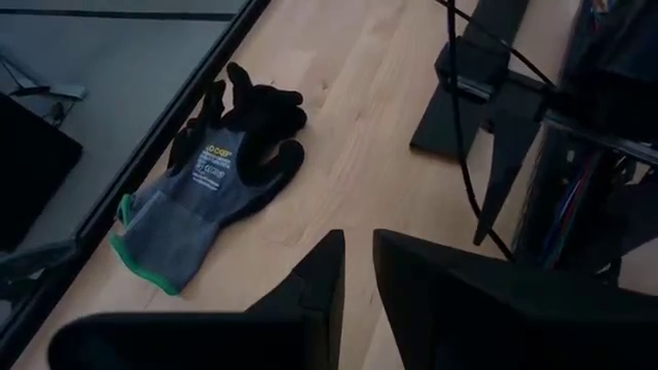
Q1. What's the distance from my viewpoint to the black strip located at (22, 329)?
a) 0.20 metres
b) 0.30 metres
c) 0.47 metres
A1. b

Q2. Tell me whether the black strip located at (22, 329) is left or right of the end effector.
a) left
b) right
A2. a

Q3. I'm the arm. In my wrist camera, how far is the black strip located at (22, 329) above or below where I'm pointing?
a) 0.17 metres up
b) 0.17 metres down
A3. b

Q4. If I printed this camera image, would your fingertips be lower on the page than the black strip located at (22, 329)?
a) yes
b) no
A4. b

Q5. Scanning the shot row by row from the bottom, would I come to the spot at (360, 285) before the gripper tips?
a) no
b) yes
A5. b

